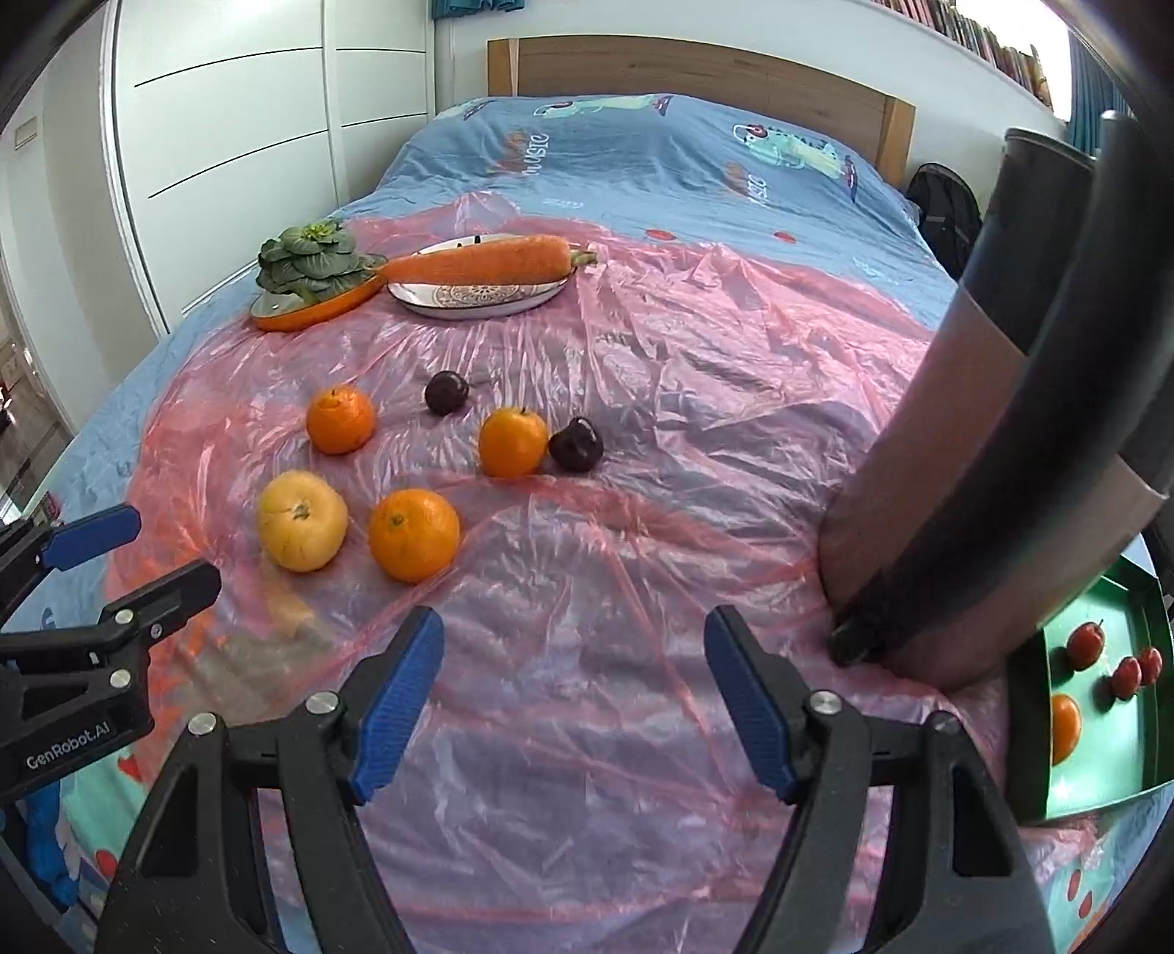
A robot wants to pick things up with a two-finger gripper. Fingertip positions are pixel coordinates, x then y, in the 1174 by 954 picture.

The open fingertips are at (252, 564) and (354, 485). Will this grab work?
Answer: Yes

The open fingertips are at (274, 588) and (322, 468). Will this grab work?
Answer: Yes

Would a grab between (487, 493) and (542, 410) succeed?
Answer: Yes

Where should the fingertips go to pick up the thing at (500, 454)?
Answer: [[462, 443], [620, 449]]

